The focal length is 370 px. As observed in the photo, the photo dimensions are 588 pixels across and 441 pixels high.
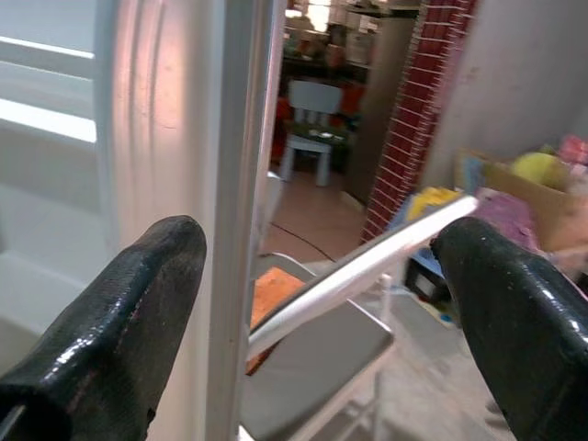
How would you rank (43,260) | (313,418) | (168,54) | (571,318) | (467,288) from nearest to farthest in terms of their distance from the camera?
(571,318) → (467,288) → (168,54) → (43,260) → (313,418)

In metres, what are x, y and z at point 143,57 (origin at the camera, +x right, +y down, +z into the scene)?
(-0.073, -0.077, 0.181)

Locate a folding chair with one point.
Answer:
[321,340]

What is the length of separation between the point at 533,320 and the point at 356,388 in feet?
2.05

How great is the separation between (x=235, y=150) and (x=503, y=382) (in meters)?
0.19

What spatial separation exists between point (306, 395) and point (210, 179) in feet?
1.52

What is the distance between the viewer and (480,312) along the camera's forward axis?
0.265 feet

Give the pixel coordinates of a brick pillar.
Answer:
(412,92)

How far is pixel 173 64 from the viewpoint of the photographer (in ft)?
0.63

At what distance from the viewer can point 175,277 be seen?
0.08 meters

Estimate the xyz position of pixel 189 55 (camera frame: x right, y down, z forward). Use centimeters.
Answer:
(-5.5, -8.6, 19.8)

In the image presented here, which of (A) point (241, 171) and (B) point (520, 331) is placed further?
(A) point (241, 171)

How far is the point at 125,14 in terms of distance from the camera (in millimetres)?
163

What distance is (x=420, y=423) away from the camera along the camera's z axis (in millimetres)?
990

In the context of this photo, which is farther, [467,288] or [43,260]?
[43,260]

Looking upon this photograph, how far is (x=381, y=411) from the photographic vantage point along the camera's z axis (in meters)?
1.01

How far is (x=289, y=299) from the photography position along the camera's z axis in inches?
12.17

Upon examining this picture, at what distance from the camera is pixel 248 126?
230mm

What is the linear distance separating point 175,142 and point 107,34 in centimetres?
6.3
